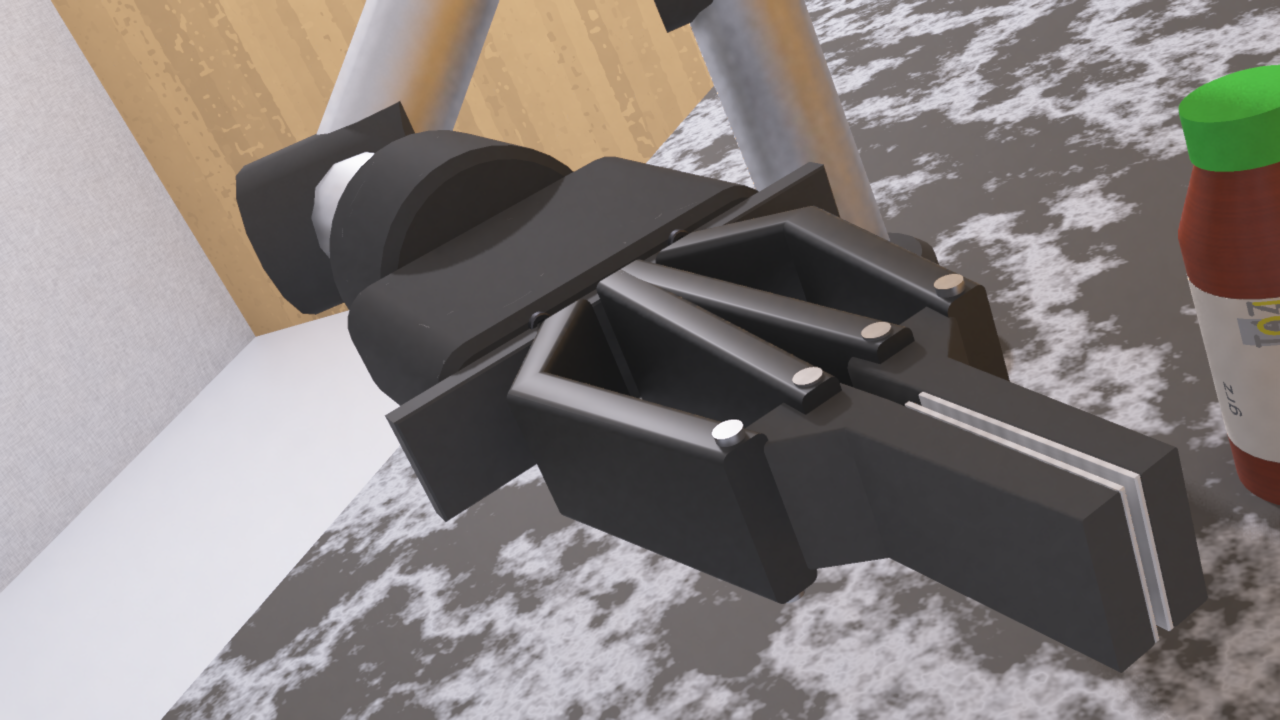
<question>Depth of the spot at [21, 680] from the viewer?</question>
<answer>I'd say 2.335m.</answer>
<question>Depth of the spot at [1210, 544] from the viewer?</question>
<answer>I'd say 0.341m.</answer>
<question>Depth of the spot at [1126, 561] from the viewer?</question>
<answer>I'd say 0.152m.</answer>
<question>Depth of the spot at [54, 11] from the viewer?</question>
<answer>I'd say 3.202m.</answer>
